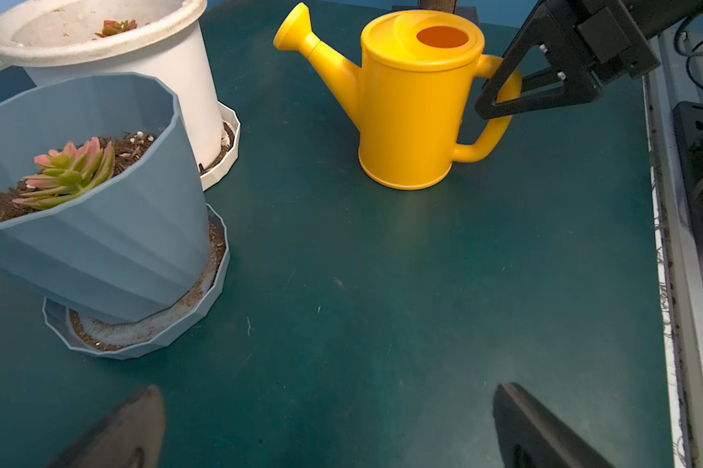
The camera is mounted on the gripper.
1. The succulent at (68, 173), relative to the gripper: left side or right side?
Left
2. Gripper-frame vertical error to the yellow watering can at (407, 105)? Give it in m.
0.025m up
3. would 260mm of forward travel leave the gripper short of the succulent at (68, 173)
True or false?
False
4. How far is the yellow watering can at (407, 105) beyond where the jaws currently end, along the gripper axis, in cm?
20.9cm
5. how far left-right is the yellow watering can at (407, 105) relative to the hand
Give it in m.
0.062m right
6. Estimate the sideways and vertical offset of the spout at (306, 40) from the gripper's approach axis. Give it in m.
0.020m left; 0.067m up
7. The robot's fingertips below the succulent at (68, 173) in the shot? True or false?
True
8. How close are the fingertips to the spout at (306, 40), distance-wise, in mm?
273mm
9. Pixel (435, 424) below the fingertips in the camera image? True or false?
True
